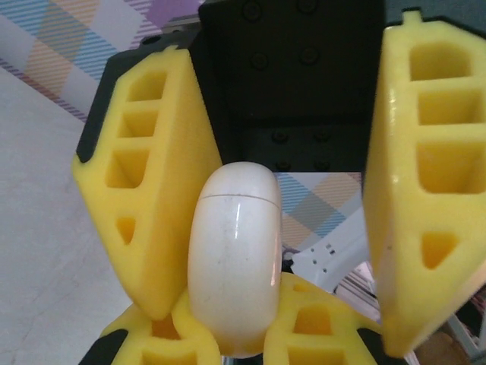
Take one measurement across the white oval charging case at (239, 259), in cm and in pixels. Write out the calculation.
True size ~ 2.1 cm
Endpoints: (188, 257), (281, 261)
Size in pixels = sqrt((281 - 188)**2 + (261 - 257)**2) = 93 px
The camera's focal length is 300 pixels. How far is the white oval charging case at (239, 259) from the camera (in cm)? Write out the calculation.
Depth = focal length * true size / size in pixels = 300 * 2.1 / 93 = 6.8 cm
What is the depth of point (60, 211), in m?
0.445
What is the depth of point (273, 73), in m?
0.099
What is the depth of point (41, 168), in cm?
48.3
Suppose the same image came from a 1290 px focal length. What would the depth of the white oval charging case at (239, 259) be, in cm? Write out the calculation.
Depth = focal length * true size / size in pixels = 1290 * 2.1 / 93 = 29.1 cm
